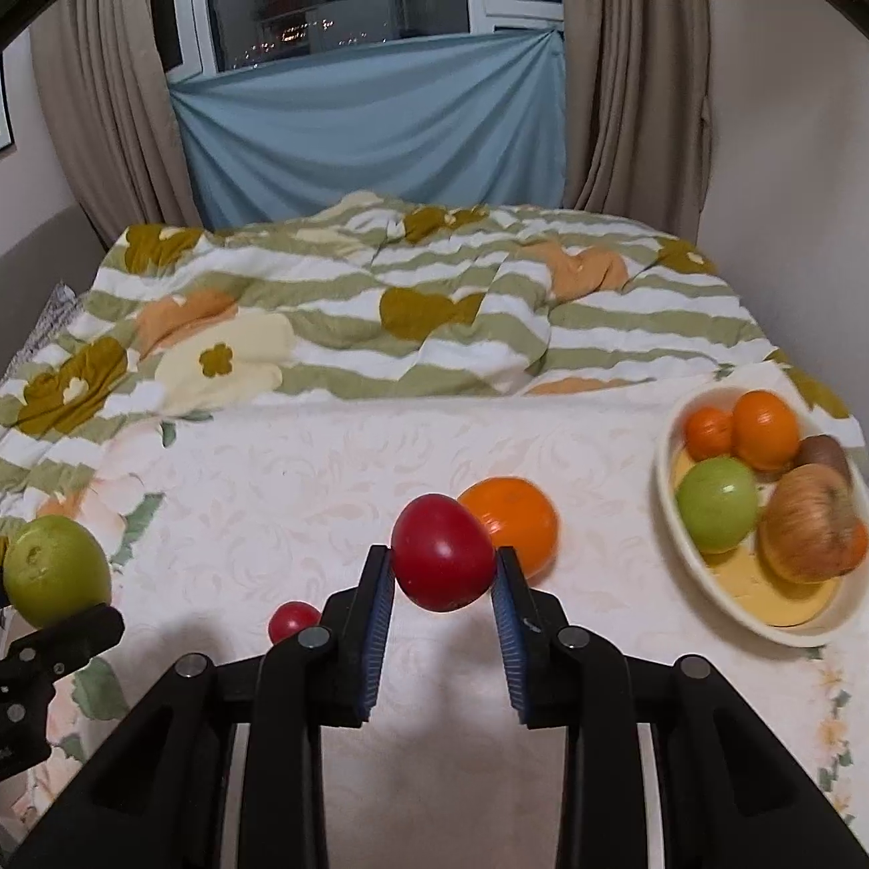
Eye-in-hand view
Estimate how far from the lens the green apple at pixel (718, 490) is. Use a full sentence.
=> In this image, the depth of the green apple at pixel (718, 490) is roughly 0.18 meters.
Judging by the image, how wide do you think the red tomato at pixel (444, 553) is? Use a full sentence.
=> To fit around the red tomato at pixel (444, 553), the fingers should spread 0.03 meters.
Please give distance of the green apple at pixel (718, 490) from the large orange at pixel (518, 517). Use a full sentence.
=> The distance of the green apple at pixel (718, 490) from the large orange at pixel (518, 517) is about 0.11 meters.
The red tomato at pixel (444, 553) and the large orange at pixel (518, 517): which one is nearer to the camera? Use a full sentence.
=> Of the red tomato at pixel (444, 553) and the large orange at pixel (518, 517), the camera is closer to the red tomato.
